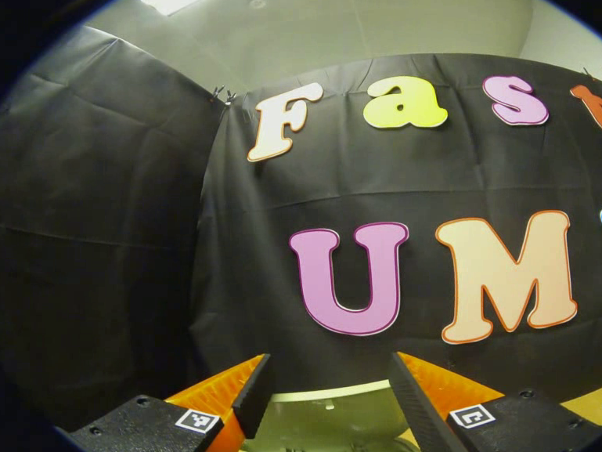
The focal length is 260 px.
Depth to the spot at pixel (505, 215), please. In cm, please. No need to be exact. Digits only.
40

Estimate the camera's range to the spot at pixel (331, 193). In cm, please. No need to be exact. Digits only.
59

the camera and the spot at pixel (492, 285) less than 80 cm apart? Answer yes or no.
yes

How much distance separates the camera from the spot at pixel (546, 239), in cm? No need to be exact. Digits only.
33

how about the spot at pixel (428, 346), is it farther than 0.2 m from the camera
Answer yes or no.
yes

